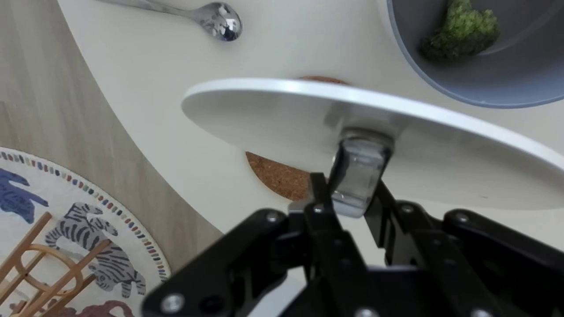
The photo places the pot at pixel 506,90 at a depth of two hundred sixty-eight millimetres.
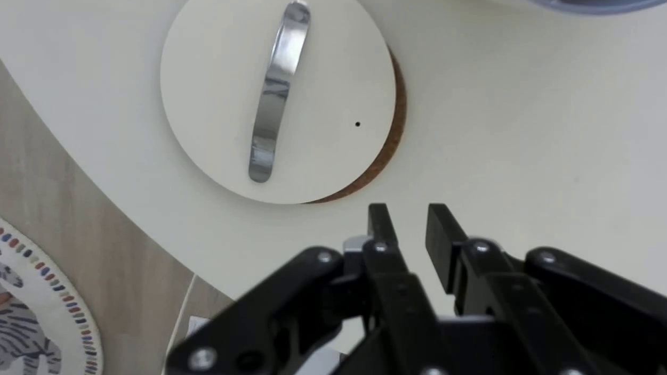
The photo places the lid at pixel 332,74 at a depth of three hundred twenty-eight millimetres.
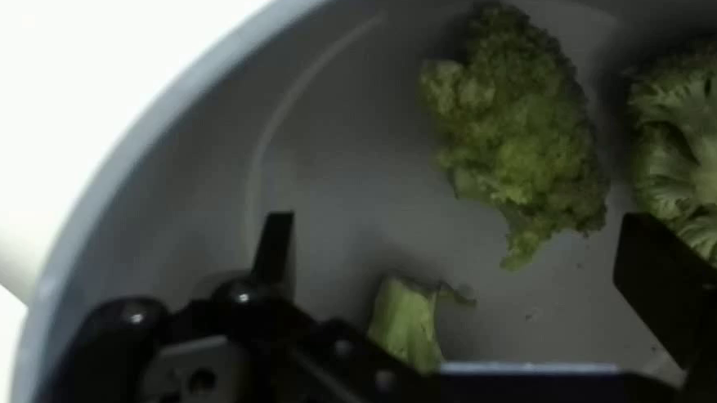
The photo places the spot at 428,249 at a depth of two hundred four millimetres.
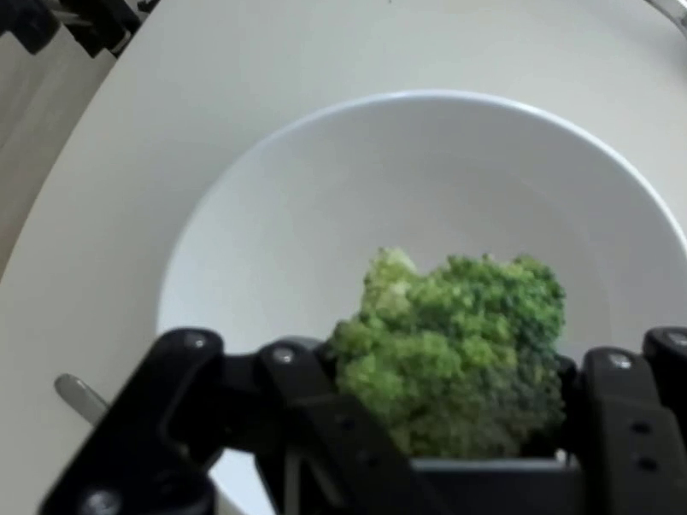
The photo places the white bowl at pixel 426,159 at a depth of two hundred thirty-five millimetres.
